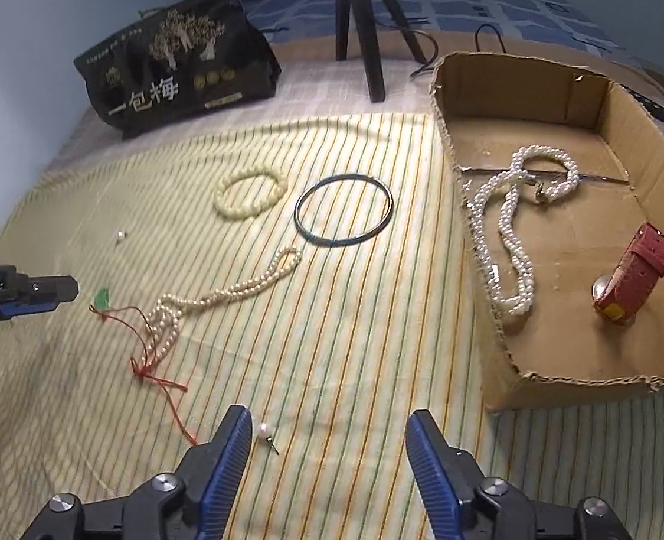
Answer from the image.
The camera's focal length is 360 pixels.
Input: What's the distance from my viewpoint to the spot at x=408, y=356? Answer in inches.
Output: Maybe 7.2 in.
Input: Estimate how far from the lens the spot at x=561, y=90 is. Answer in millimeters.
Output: 243 mm or so.
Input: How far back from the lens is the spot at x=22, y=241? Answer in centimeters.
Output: About 34.9 cm.
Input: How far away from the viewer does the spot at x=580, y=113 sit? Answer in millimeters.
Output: 251 mm or so.
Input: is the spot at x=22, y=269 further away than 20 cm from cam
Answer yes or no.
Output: yes
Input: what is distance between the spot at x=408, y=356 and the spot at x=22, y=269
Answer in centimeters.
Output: 43.1 cm
